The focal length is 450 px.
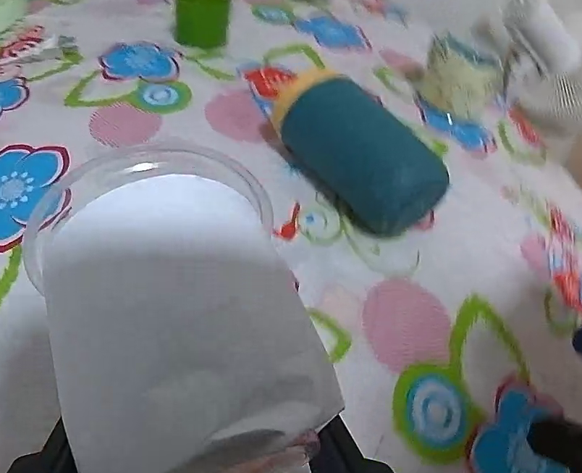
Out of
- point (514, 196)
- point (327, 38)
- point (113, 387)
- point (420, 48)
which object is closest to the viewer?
point (113, 387)

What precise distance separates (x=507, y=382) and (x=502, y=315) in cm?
4.5

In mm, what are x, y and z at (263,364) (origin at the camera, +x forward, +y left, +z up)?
(78, 5, -23)

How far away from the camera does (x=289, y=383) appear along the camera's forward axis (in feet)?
0.26

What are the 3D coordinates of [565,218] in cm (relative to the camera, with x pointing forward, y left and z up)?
(34.4, -24.8, 2.5)

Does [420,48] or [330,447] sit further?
[420,48]

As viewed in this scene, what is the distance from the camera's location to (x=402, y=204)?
243 mm

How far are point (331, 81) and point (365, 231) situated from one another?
0.10 m

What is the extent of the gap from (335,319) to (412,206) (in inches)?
3.13

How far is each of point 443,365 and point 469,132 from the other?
0.24 meters

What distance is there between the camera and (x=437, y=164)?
255 mm

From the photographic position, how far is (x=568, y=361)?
9.79 inches

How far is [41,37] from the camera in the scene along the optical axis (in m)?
0.38

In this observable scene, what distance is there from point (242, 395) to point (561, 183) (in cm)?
42.1

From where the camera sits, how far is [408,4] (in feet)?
2.40

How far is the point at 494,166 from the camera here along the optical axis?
360mm

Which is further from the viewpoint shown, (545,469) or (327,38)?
(327,38)

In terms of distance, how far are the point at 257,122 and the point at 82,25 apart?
0.822 feet

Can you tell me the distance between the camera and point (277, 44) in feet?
1.37

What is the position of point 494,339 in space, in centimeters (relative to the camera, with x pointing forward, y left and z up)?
(24.6, -12.6, -5.6)

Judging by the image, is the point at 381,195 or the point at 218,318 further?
the point at 381,195

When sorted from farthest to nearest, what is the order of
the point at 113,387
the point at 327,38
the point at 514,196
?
the point at 327,38
the point at 514,196
the point at 113,387

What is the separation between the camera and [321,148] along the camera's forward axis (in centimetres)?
26.6
